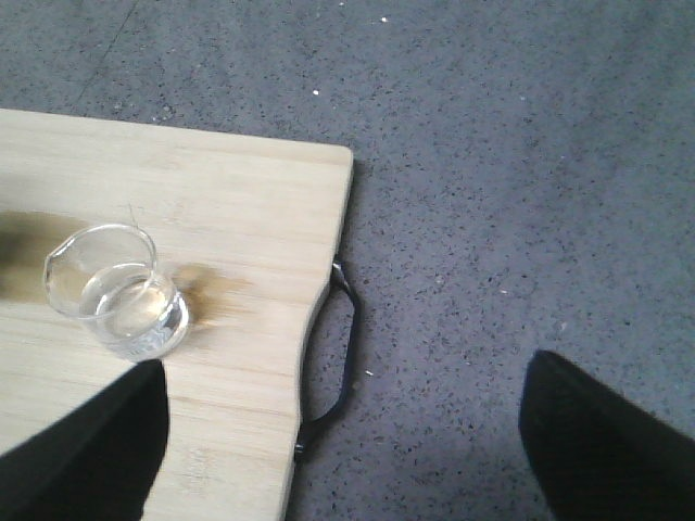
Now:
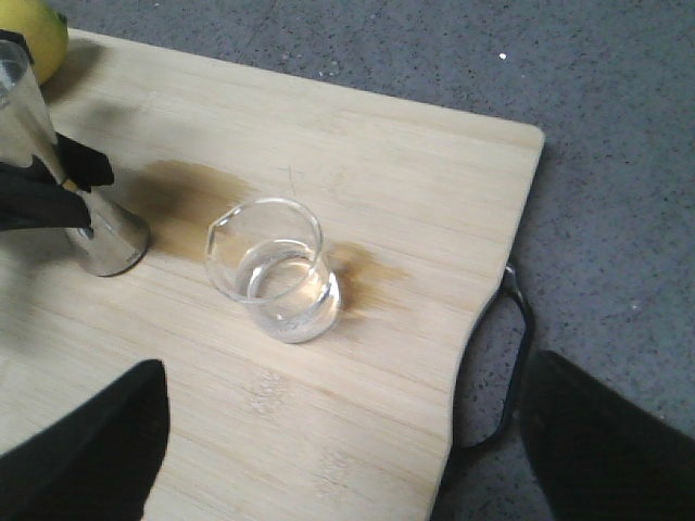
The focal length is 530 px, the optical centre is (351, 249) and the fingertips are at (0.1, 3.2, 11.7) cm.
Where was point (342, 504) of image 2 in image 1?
[207, 494]
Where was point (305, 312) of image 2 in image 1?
[154, 328]
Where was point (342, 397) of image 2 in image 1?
[198, 400]
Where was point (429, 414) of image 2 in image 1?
[279, 397]
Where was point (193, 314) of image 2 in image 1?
[43, 353]
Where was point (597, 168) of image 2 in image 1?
[400, 176]
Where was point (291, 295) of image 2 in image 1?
[136, 313]
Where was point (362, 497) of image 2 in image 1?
[225, 483]
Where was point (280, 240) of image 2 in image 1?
[120, 265]
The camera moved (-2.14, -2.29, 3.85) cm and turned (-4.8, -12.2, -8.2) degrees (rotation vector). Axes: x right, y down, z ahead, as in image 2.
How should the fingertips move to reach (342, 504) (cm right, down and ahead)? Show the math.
Match in image 1: (207, 494)
Lens distortion: small
Corrected for the turn = (207, 494) rotated by (4.8, 12.2, 8.2) degrees = (298, 420)
Shift in y = 420 - 504 = -84 px
Pixels from centre = 420 - 249 = 171 px
Depth = (focal length * move down - pixels from centre * move ahead) / shift = (530 * (-2.29) - 171 * 3.85) / (-84) = (-1213.7 - 658.35) / (-84) = -1872.05 / (-84) = 22.3 cm
Right of the camera = (x - centre x) * depth / focal length = (342 - 351) * 22.3 / 530 = -0.4 cm
Down from the camera = (y - centre y) * depth / focal length = (504 - 249) * 22.3 / 530 = 10.7 cm
Offset = (right, down, depth) - fingertips = (-0.4, 10.7, 22.3) - (0.1, 3.2, 11.7) = (-0.5, 7.5, 10.6) cm
If I closed now, would that point be between the fingertips? no
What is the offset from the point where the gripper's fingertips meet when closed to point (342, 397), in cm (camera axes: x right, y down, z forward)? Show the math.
Match in image 1: (198, 400)
Lens distortion: small
Corrected for the turn = (198, 400) rotated by (4.8, 12.2, 8.2) degrees = (301, 334)
Shift in y = 334 - 397 = -63 px
Pixels from centre = 334 - 249 = 85 px
Depth = (focal length * move down - pixels from centre * move ahead) / shift = (530 * (-2.29) - 85 * 3.85) / (-63) = (-1213.7 - 327.25) / (-63) = -1540.95 / (-63) = 24.5 cm
Right of the camera = (x - centre x) * depth / focal length = (342 - 351) * 24.5 / 530 = -0.4 cm
Down from the camera = (y - centre y) * depth / focal length = (397 - 249) * 24.5 / 530 = 6.8 cm
Offset = (right, down, depth) - fingertips = (-0.4, 6.8, 24.5) - (0.1, 3.2, 11.7) = (-0.5, 3.6, 12.8) cm
If I closed now, would that point be between the fingertips? no
